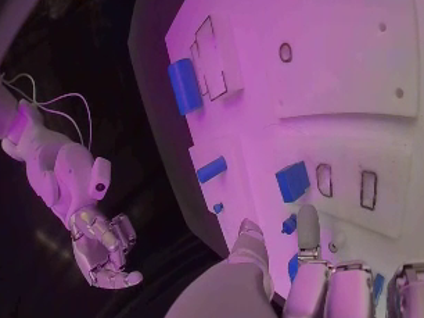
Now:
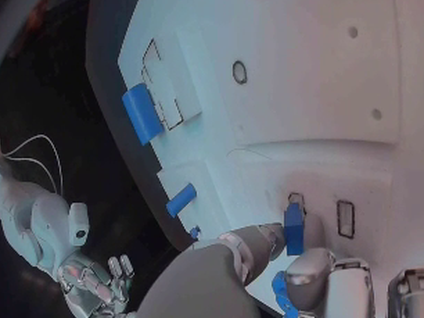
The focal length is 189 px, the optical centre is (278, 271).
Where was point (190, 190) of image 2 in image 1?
[220, 163]
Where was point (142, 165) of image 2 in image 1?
[171, 141]
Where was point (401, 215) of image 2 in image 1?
[418, 189]
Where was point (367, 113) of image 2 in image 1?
[391, 91]
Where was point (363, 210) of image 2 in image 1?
[385, 180]
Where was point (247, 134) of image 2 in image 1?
[285, 107]
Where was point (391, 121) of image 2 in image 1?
[411, 99]
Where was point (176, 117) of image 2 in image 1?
[221, 88]
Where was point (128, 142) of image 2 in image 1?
[162, 118]
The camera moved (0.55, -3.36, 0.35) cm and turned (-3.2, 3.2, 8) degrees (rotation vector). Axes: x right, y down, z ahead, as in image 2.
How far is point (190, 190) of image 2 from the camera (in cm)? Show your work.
Same point in image 1: (220, 163)
Lens distortion: too large to triangulate
Depth by eye ≈ 20.6 cm
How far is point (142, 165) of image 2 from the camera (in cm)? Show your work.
Same point in image 1: (171, 141)
Lens distortion: too large to triangulate
Depth by eye ≈ 34.1 cm
